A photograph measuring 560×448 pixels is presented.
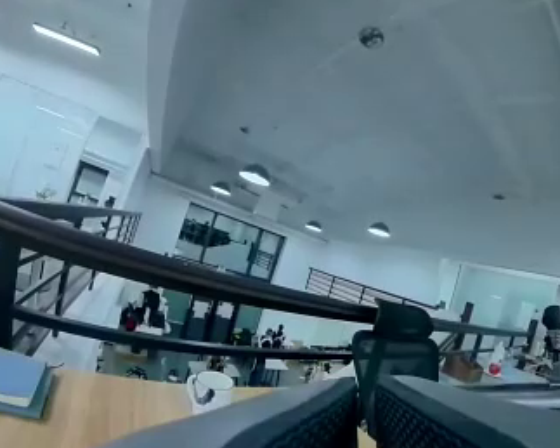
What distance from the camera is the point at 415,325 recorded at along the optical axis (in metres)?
0.980

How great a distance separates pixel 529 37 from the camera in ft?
4.666

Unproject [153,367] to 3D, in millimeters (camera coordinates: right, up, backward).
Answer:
(-2693, -2761, -4878)

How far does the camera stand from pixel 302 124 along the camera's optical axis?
4211mm

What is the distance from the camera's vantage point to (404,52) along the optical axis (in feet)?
7.733

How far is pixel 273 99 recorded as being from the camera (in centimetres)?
390.0

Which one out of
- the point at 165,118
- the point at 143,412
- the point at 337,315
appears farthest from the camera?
the point at 165,118

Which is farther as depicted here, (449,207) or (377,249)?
(377,249)

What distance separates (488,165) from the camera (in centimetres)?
315.2

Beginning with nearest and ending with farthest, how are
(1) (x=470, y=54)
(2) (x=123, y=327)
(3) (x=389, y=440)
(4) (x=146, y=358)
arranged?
(3) (x=389, y=440) < (1) (x=470, y=54) < (4) (x=146, y=358) < (2) (x=123, y=327)

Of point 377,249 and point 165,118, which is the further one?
point 377,249

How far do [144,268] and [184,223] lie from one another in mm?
6520

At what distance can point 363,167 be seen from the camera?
4701 mm

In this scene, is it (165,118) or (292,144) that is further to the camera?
(292,144)

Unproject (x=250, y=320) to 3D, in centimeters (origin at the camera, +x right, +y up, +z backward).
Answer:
(-87.8, -259.5, -702.3)

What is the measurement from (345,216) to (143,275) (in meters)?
6.207

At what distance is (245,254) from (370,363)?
637.5 cm

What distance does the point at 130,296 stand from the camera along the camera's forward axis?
6.092 m

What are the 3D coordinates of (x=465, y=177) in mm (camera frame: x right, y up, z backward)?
(3038, 862, -3646)

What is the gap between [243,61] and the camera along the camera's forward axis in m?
3.344

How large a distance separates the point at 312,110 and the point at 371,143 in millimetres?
1068

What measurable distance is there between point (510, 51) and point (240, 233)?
6.600 m

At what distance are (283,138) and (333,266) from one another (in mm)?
3667
